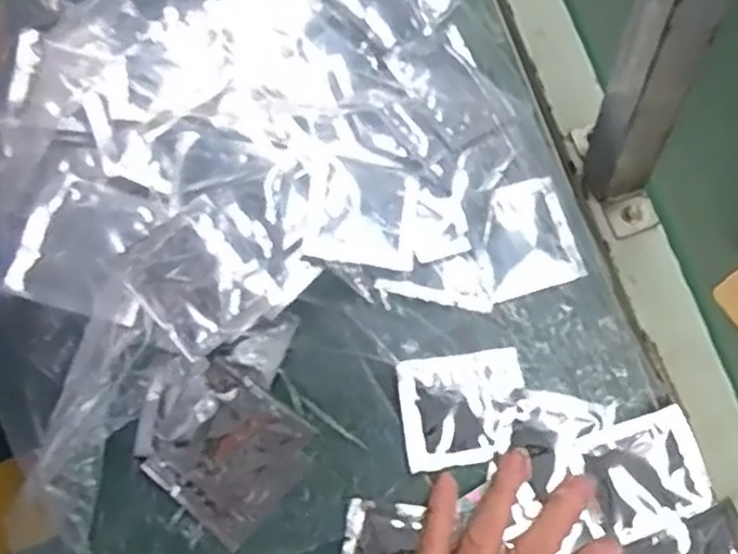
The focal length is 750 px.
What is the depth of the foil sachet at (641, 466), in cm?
42.1
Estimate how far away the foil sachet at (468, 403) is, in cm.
43.1
